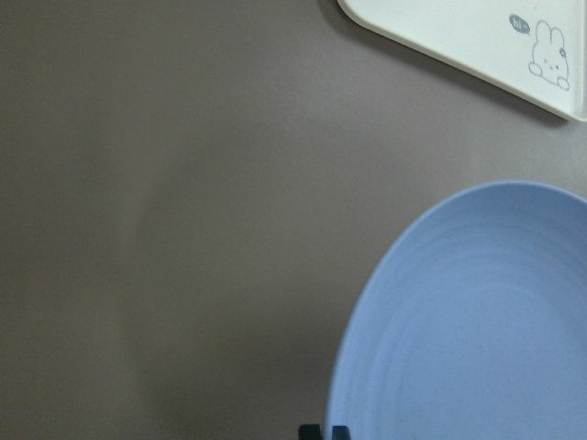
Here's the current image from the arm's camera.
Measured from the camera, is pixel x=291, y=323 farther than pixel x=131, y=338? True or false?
true

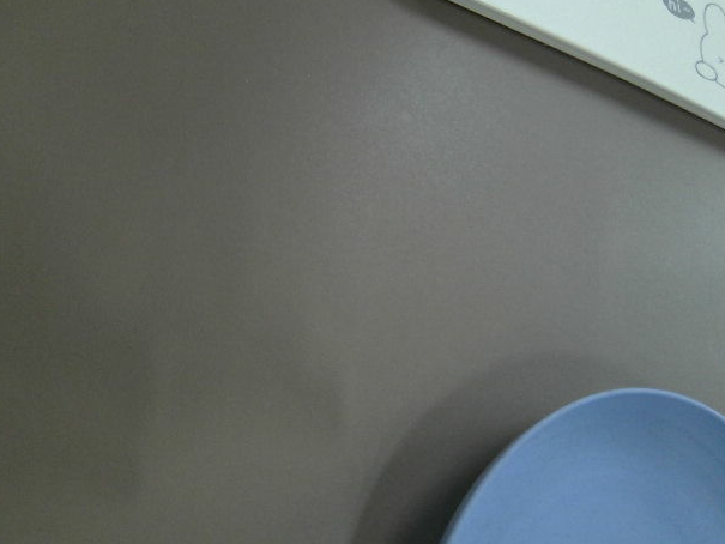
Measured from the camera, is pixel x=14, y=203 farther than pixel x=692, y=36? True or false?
false

